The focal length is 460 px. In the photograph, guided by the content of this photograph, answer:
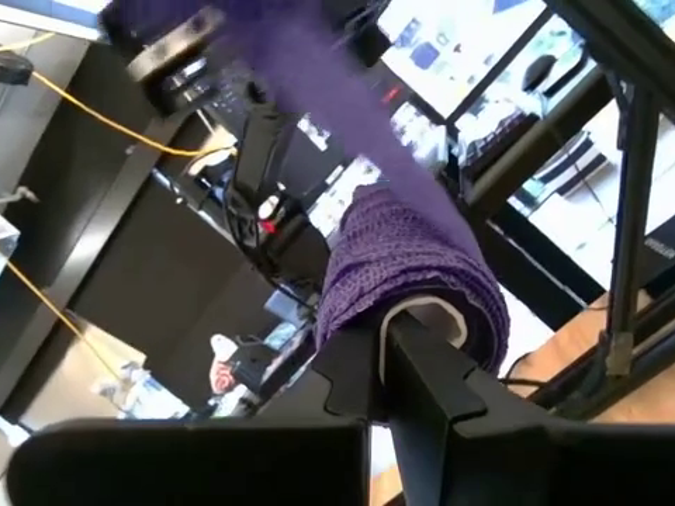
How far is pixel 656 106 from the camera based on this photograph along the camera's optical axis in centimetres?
40.7

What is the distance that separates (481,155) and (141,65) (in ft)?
2.310

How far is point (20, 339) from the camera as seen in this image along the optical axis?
3567mm

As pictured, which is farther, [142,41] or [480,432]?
[142,41]

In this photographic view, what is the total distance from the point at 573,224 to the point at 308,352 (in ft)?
5.343

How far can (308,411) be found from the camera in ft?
0.201

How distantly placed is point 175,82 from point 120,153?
3496mm

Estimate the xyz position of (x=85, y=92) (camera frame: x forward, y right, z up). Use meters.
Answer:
(3.254, -1.841, 1.173)

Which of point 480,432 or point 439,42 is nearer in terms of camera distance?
point 480,432

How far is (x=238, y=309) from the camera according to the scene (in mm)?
3399

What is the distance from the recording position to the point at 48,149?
3.369 meters

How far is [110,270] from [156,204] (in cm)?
65.9

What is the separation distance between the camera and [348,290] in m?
0.105

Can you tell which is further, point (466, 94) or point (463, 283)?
point (466, 94)

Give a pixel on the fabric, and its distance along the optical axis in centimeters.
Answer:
[414, 267], 10.3 centimeters

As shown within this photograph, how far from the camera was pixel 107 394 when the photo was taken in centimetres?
360.6

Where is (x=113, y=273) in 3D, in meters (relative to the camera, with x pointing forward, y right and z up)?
(3.471, -1.741, -0.159)

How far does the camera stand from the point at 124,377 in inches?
140.66
